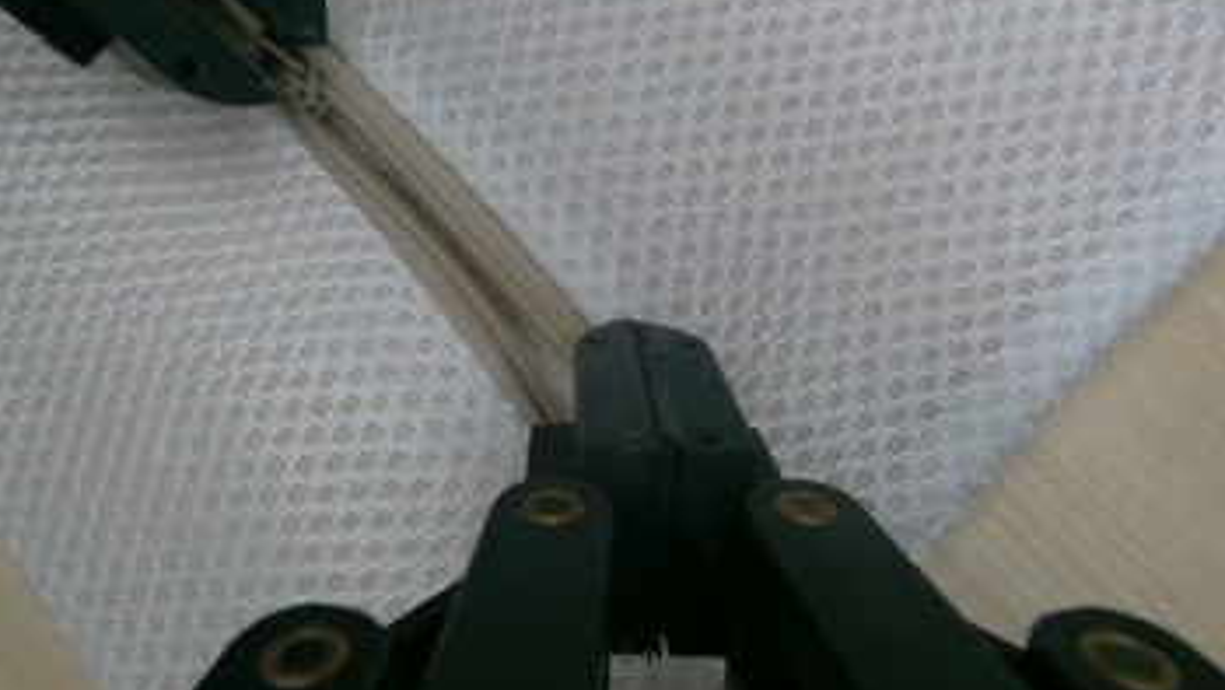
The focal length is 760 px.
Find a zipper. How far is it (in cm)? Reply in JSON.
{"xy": [516, 320], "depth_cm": 11.7}
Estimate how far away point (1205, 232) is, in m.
0.110
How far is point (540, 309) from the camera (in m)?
0.116
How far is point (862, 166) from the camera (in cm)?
11.6
